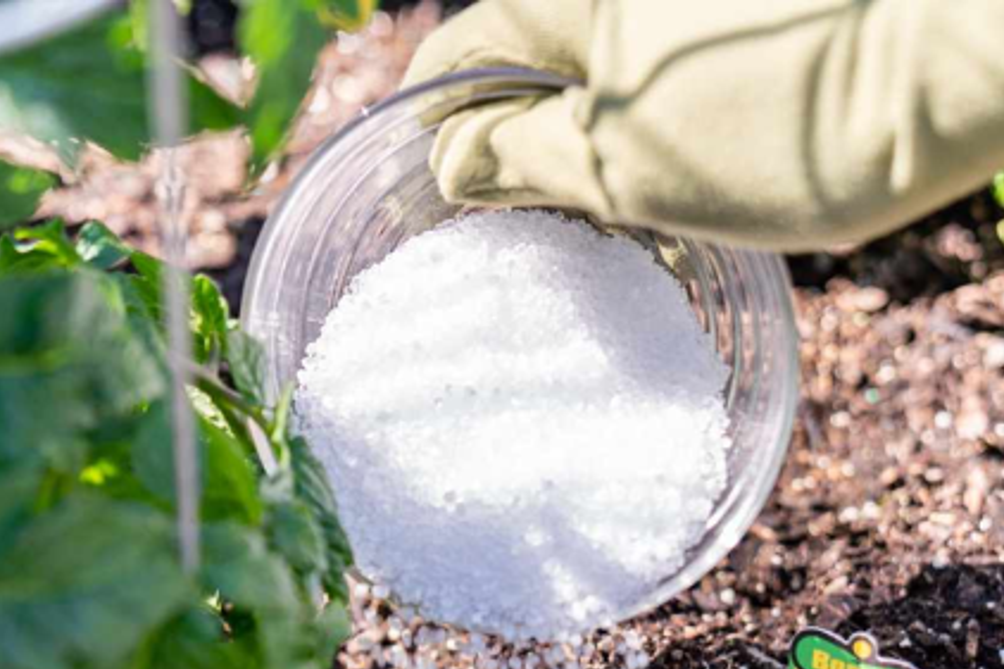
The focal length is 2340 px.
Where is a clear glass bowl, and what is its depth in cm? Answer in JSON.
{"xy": [410, 203], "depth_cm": 69.5}
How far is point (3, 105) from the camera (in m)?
0.497
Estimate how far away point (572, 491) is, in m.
0.645
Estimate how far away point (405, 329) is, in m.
0.661
